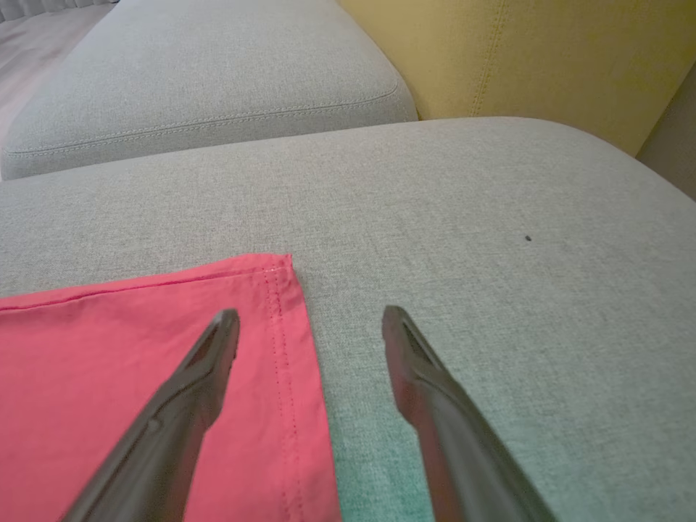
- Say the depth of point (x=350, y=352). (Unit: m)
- 0.153 meters
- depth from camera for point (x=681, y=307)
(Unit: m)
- 0.186 meters
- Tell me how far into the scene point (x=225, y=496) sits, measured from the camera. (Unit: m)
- 0.110 meters
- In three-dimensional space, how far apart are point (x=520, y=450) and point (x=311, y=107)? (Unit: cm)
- 41.7 centimeters
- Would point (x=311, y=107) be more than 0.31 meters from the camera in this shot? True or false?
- true
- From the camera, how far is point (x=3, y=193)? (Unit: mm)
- 242 millimeters
